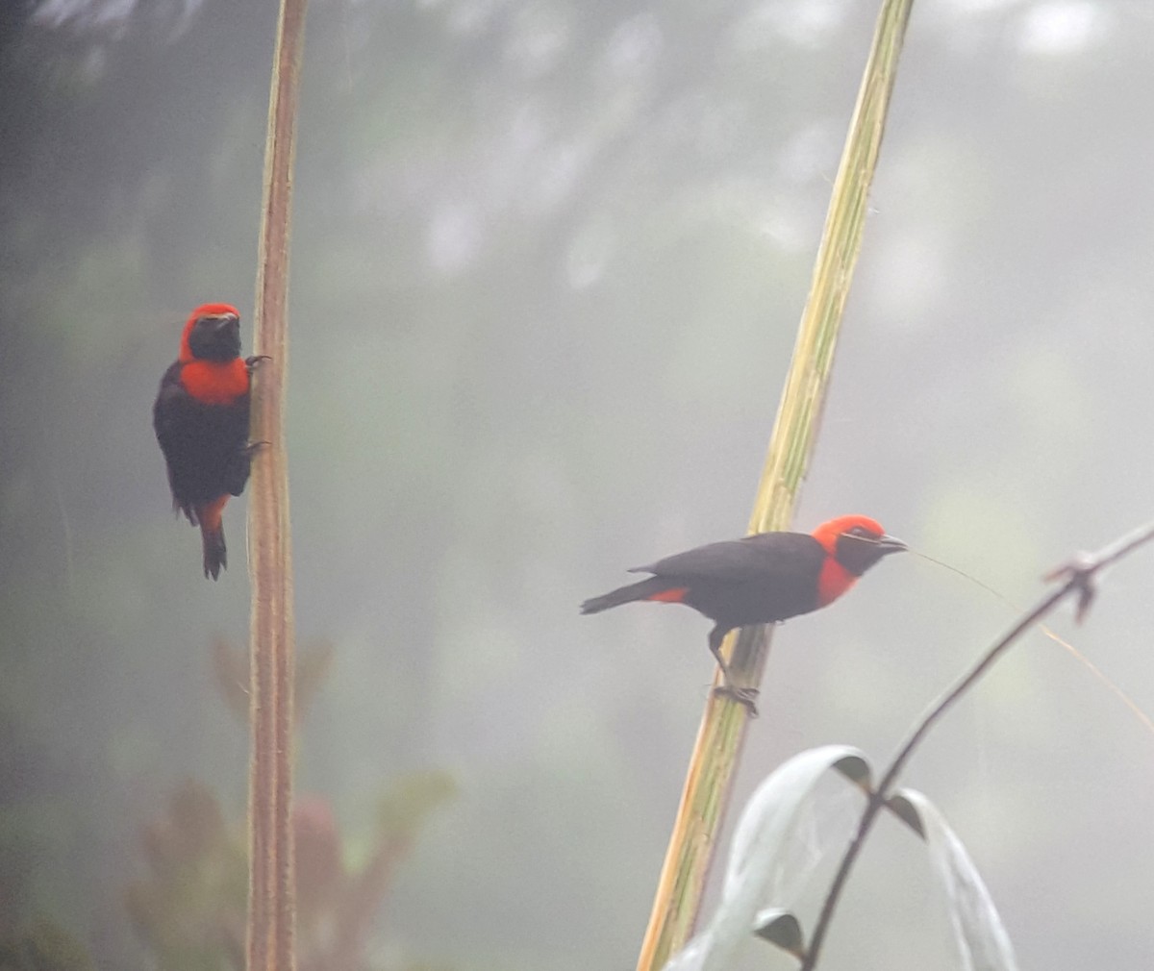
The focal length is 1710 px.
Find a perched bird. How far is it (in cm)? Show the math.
Pixel: (758, 578)
Opposite edges: (583, 612), (904, 543)
Size in pixels = sqrt((904 - 583)^2 + (612 - 543)^2) = 328 px
Actual size ≈ 14.5 cm
Distance from the camera = focal length * actual size / size in pixels = 1710 * 14.5 / 328 = 75.6 cm
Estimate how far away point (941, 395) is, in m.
0.755
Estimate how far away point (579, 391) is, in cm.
87.4
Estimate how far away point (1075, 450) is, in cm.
72.1
